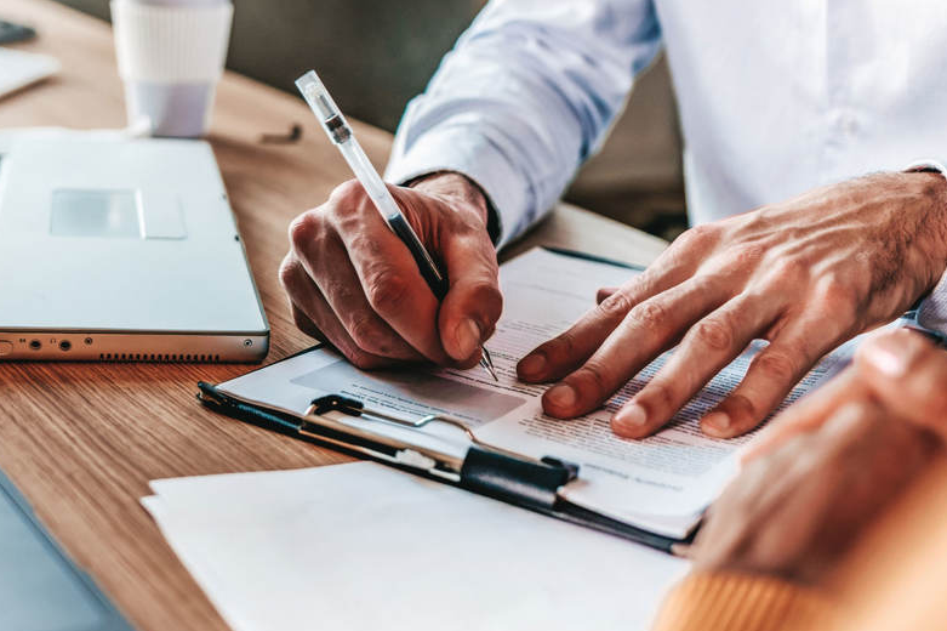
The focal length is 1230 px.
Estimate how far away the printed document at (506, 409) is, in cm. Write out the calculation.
Endpoints: (200, 385), (691, 539)
True size: about 26.5 cm
Size in the image = sqrt((691 - 200)^2 + (539 - 385)^2) = 515 px
Distance = focal length * true size / size in the image = 1230 * 26.5 / 515 = 63.3 cm
